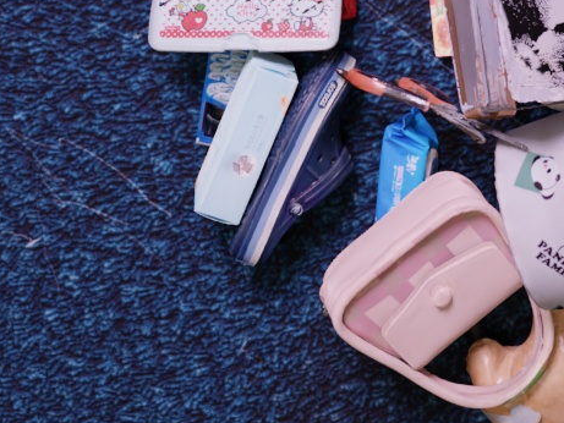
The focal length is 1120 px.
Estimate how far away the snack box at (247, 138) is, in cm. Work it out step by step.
Edge pixels: (279, 55), (209, 219)
True size ≈ 18.6 cm
Apparent size = √((279 − 209)² + (219 − 55)²) = 178 px
Distance from the camera = focal length × true size ÷ apparent size = 1120 × 18.6 ÷ 178 = 117.0 cm
